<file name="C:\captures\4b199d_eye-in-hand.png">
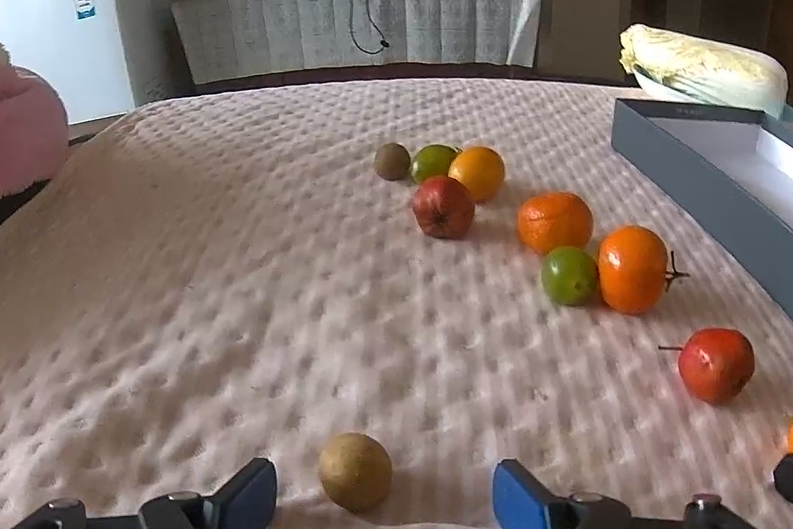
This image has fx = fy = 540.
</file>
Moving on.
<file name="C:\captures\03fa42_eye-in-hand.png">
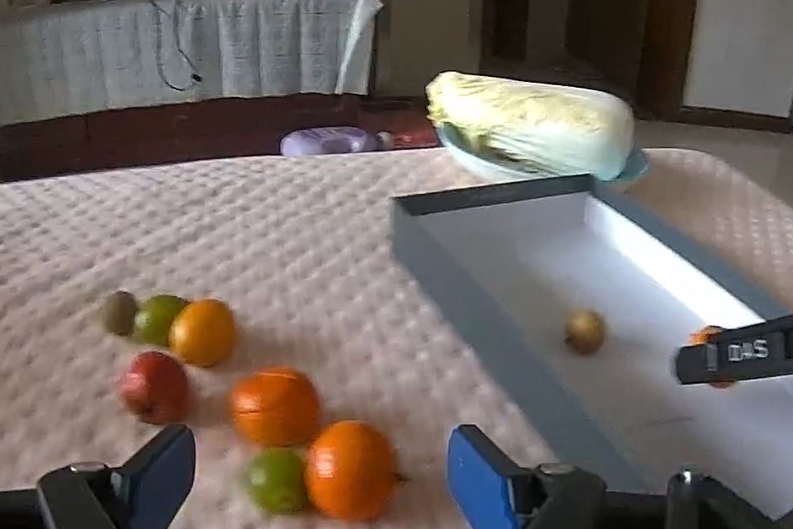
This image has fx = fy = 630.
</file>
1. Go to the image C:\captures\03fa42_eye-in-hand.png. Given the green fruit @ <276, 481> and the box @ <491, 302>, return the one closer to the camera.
The green fruit
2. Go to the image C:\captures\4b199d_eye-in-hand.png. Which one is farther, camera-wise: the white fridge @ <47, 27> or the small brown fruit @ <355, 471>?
The white fridge
